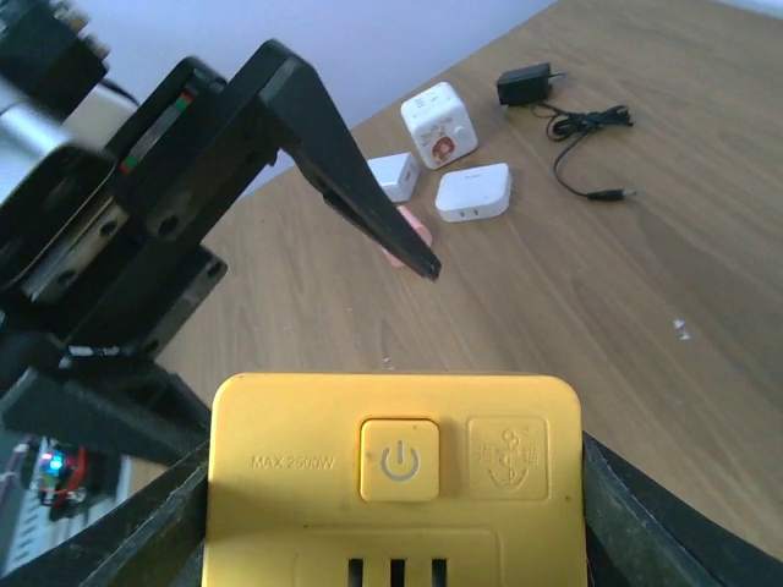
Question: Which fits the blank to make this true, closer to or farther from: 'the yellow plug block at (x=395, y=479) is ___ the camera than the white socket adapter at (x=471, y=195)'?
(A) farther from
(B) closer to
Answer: B

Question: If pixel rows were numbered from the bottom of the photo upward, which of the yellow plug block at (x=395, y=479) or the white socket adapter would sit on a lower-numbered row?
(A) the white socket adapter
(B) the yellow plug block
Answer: B

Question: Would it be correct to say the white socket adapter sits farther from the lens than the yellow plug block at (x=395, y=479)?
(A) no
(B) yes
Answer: B

